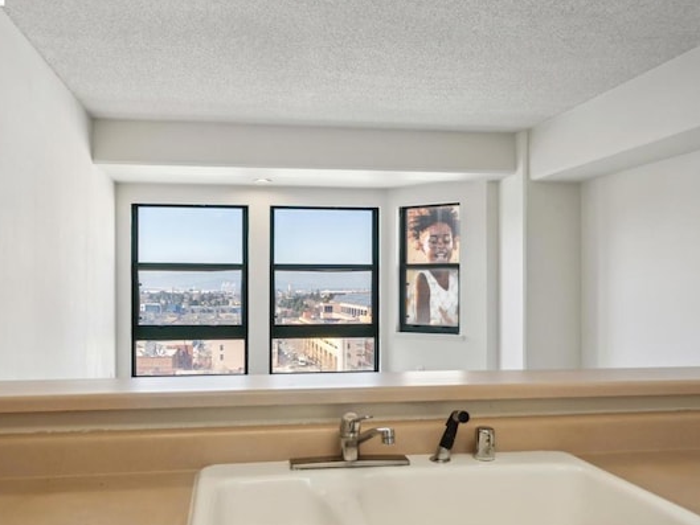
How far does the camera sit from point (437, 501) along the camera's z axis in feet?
3.66

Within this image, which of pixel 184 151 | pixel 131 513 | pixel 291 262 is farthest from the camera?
pixel 291 262

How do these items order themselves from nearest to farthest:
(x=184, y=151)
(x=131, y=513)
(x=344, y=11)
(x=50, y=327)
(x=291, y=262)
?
(x=131, y=513)
(x=344, y=11)
(x=50, y=327)
(x=184, y=151)
(x=291, y=262)

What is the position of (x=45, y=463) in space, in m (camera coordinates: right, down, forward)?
(-0.58, 0.38, 1.14)

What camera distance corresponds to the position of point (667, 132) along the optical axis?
3109 millimetres

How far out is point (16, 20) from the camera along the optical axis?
268 centimetres

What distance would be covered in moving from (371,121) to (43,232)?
2.31 metres

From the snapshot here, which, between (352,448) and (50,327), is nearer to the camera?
(352,448)

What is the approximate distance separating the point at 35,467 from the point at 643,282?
379cm

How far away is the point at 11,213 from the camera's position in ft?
8.83

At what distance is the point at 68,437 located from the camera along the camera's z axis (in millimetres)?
1149

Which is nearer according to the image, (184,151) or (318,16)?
(318,16)

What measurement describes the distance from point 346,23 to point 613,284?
2820 mm

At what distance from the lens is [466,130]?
4.62m

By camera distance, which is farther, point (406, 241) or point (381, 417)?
point (406, 241)

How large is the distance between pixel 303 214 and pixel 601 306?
2.80m

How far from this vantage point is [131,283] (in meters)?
5.41

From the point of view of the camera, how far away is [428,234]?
5561 millimetres

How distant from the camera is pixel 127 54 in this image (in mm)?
3070

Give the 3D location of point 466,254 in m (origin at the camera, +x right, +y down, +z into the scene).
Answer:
(1.04, -0.07, 5.25)

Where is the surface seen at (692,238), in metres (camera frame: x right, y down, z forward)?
(2.02, -0.14, 3.45)

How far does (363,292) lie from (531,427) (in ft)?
15.1

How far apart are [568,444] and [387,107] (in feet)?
10.1
